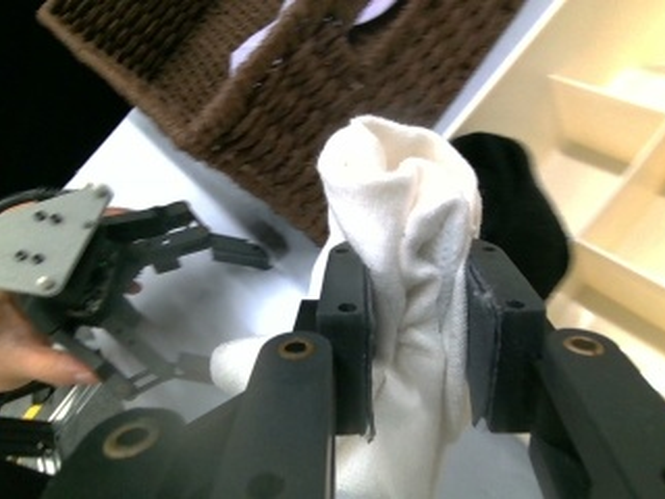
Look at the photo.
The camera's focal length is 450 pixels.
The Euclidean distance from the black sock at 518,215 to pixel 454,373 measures 77mm.
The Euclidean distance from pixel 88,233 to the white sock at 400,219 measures 221mm.
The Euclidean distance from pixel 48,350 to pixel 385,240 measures 263mm.
